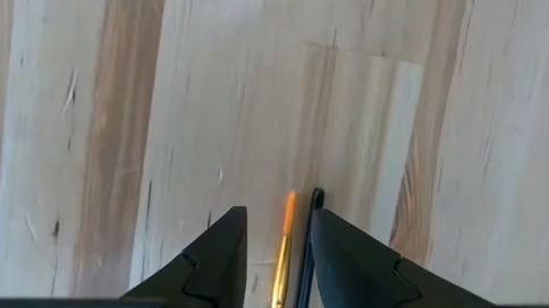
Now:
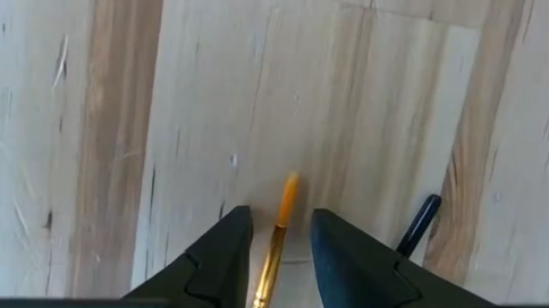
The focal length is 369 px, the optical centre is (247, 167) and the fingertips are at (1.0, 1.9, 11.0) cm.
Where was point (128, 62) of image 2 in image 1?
[128, 91]
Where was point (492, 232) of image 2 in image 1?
[442, 234]
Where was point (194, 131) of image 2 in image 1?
[185, 150]
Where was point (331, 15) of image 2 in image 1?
[301, 52]
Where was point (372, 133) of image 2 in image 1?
[338, 150]
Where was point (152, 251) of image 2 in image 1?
[148, 257]
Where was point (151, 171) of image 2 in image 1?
[148, 185]
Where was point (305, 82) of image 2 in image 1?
[280, 108]
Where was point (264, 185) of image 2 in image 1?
[246, 195]
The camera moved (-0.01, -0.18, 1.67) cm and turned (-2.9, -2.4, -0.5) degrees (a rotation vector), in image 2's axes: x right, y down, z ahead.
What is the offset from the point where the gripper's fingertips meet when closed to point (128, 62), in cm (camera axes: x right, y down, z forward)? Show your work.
Same point in image 1: (128, 91)
Lens distortion: small
Without the rotation = (128, 91) rotated by (2.9, 2.4, 0.5) degrees = (144, 71)
Parallax in x = 144 - 128 = 16 px
Pixels from centre = 144 - 247 = -103 px
Depth = (focal length * move right - pixels from centre * move ahead) / parallax = (369 * (-0.01) - (-103) * 1.67) / 16 = (-3.69 - (-172.01)) / 16 = 168.32 / 16 = 10.5 cm
Right of the camera = (x - centre x) * depth / focal length = (128 - 247) * 10.5 / 369 = -3.4 cm
Down from the camera = (y - centre y) * depth / focal length = (62 - 167) * 10.5 / 369 = -3.0 cm
Offset = (right, down, depth) - fingertips = (-3.4, -3.0, 10.5) - (1.0, 1.9, 11.0) = (-4.4, -4.9, -0.5) cm
Between the fingers? no
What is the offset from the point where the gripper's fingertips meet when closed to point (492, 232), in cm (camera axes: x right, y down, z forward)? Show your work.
Same point in image 1: (442, 234)
Lens distortion: small
Without the rotation = (442, 234) rotated by (2.9, 2.4, 0.5) degrees = (460, 218)
Parallax in x = 460 - 492 = -32 px
Pixels from centre = 460 - 247 = 213 px
Depth = (focal length * move right - pixels from centre * move ahead) / parallax = (369 * (-0.01) - 213 * 1.67) / (-32) = (-3.69 - 355.71) / (-32) = -359.4 / (-32) = 11.2 cm
Right of the camera: about 7.6 cm
Down from the camera: about 2.0 cm
Offset = (right, down, depth) - fingertips = (7.6, 2.0, 11.2) - (1.0, 1.9, 11.0) = (6.6, 0.1, 0.2) cm
Between the fingers? no
